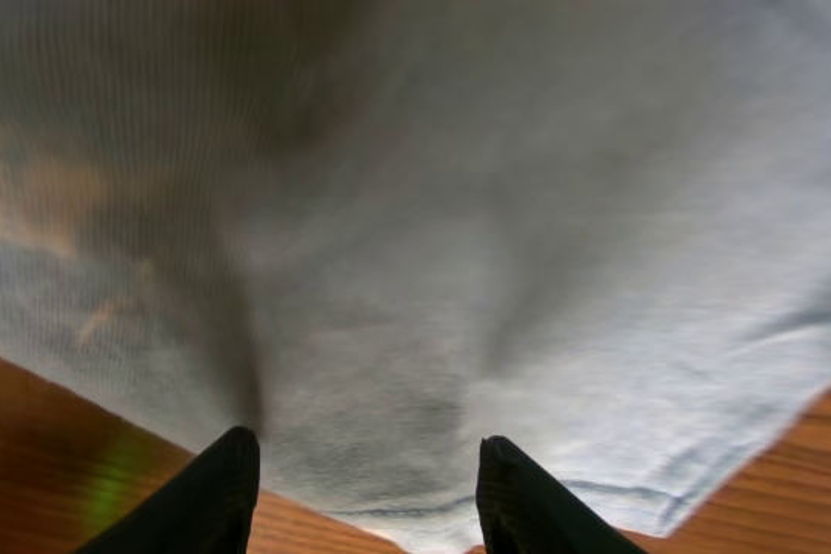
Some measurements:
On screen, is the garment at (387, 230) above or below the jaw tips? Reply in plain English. The garment at (387, 230) appears above the jaw tips in the photo.
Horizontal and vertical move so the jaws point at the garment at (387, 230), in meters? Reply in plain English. Just 0.003 m to the right and 0.041 m up.
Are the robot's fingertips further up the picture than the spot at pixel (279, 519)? Yes.
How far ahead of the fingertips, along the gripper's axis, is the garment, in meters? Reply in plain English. About 0.011 m, forward only.
